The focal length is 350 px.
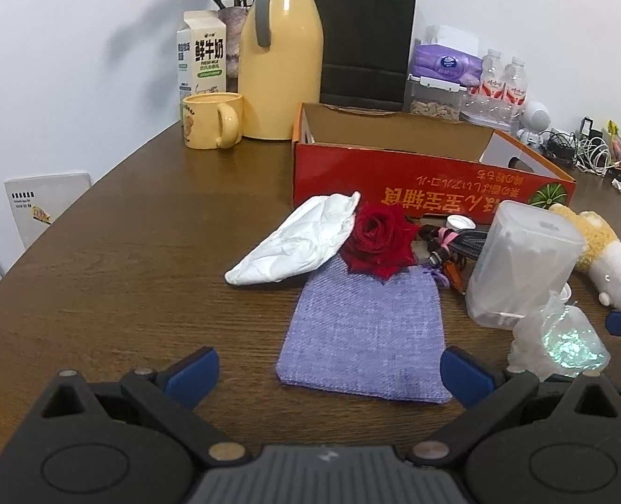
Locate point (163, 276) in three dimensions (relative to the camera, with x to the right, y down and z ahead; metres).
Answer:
(-0.114, 0.018, 0.252)

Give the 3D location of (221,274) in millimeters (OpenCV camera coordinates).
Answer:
(-67, 17, 258)

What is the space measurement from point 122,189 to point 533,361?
0.44m

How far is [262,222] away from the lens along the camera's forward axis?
0.32m

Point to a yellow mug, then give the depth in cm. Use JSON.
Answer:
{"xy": [212, 118], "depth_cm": 47.1}

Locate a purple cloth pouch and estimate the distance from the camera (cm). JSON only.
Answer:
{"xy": [366, 330], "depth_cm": 21.2}

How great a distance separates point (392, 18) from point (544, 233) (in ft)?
1.83

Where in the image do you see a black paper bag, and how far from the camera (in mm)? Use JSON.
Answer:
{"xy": [366, 41], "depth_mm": 570}

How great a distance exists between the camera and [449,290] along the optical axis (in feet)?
0.82

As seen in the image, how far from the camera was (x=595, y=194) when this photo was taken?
52.4 cm

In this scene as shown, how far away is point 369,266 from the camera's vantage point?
0.814 ft

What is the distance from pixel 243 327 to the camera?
21.5cm

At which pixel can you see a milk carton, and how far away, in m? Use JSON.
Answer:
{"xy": [202, 55], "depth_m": 0.530}

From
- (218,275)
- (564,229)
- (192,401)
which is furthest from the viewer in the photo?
(218,275)

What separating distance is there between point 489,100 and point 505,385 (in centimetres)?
78.0

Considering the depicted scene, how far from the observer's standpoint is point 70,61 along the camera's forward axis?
65.7 cm

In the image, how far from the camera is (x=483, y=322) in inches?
8.63

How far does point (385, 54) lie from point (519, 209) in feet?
1.70

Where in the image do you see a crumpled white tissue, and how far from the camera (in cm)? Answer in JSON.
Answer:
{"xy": [296, 246], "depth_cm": 22.8}

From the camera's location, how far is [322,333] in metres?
0.21

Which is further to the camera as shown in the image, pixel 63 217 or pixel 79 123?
pixel 79 123

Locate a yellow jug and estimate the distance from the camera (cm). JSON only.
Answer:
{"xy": [282, 60], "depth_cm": 47.1}

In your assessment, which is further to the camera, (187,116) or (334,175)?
(187,116)
